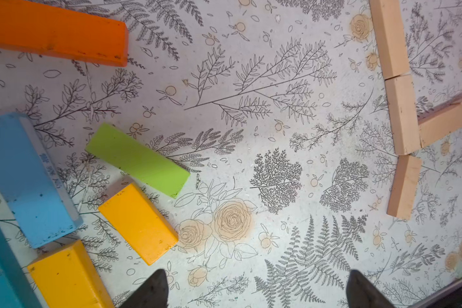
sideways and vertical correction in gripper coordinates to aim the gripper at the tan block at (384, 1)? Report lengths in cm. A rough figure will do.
To center the tan block at (384, 1) on the tool axis, the gripper moves 14 cm to the right and 12 cm up.
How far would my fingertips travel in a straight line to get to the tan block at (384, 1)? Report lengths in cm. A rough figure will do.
30 cm away.
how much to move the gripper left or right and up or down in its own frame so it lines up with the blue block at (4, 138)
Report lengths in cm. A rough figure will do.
It's 17 cm to the left and 3 cm up in the gripper's frame.
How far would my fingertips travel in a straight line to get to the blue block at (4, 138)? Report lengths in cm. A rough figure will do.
19 cm away.
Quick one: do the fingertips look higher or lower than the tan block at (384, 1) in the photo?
In the photo, the fingertips appear lower than the tan block at (384, 1).
